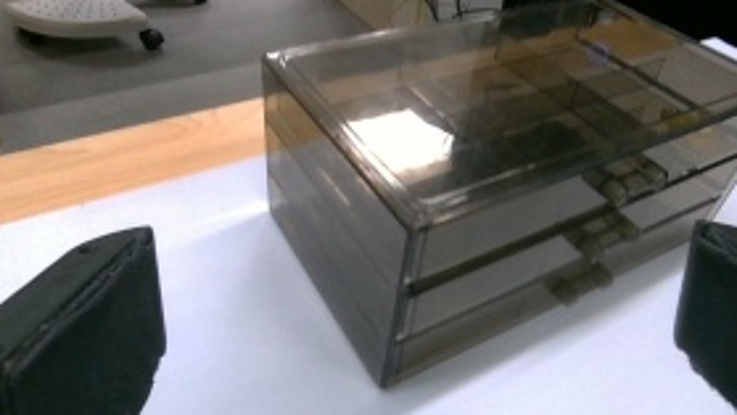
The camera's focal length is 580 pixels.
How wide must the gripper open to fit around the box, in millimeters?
158
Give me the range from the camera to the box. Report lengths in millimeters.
232
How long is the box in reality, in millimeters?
251
